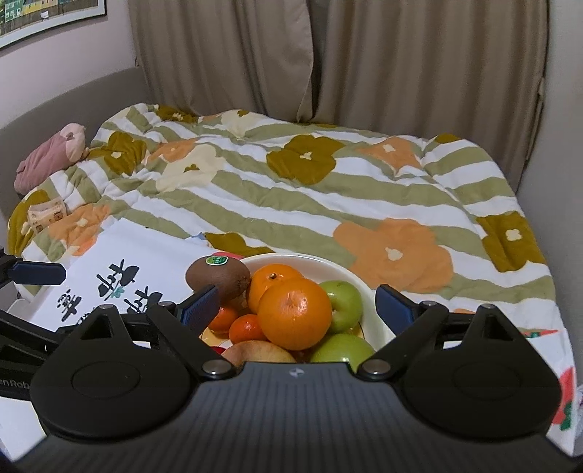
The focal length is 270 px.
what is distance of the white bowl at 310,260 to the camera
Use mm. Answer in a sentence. The white bowl at 310,260 has a depth from the camera of 297 millimeters.
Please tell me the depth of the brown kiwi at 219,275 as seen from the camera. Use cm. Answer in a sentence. The distance between the lens and the brown kiwi at 219,275 is 23.5 centimeters.
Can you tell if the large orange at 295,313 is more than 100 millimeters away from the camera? yes
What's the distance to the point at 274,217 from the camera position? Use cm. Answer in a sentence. In this image, the depth of the point at 274,217 is roughly 70.8 centimeters.
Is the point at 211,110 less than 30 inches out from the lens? no
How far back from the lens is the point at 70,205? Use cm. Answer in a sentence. The point at 70,205 appears at a camera distance of 74.3 centimeters.
